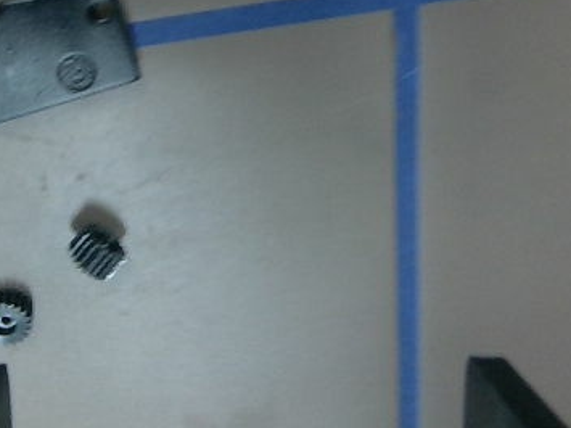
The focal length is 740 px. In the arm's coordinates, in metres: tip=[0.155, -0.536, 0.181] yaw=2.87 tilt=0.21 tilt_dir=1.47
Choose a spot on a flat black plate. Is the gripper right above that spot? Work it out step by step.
Flat black plate: at (10, 66)
Going straight down, the gripper lands at: (191, 141)
Offset right in the image ≈ -0.067 m
Offset up in the image ≈ 0.036 m
Image right, in the arm's axes = (cos(yaw), sin(yaw)) = (cos(2.87), sin(2.87)) = (-0.963, 0.268)
Image up, in the arm's axes = (-sin(yaw), cos(yaw)) = (-0.268, -0.963)
Move = offset right × image right + offset up × image up = -0.067 × (-0.963, 0.268) + 0.036 × (-0.268, -0.963) = (0.055, -0.053) m
Target = tip + move = (0.155, -0.536) + (0.055, -0.053) = (0.210, -0.589) m
Length of the move = √(0.055² + (-0.053)²) = 0.076 m
Lined up (within 0.02 m)? 0.076 ≥ 0.02, so no
